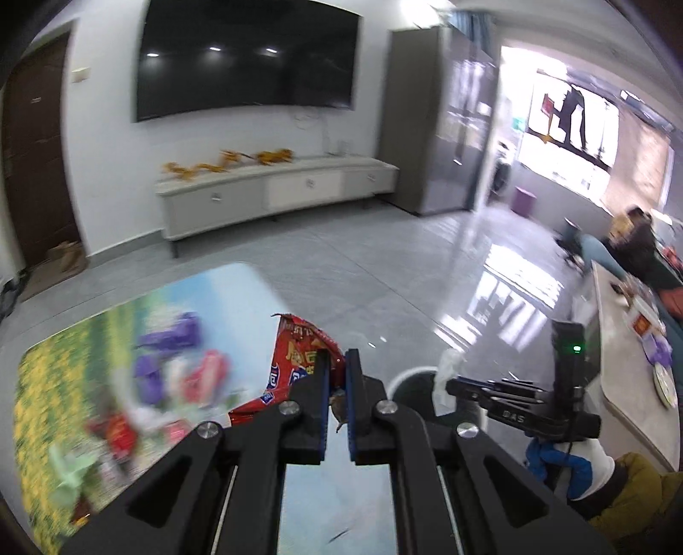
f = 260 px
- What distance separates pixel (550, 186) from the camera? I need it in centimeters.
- 266 cm
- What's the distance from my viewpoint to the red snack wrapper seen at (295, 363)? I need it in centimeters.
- 13 cm
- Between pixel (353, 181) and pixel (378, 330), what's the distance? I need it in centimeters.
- 129 cm
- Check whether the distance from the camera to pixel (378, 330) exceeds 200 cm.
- no
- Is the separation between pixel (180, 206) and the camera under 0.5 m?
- no
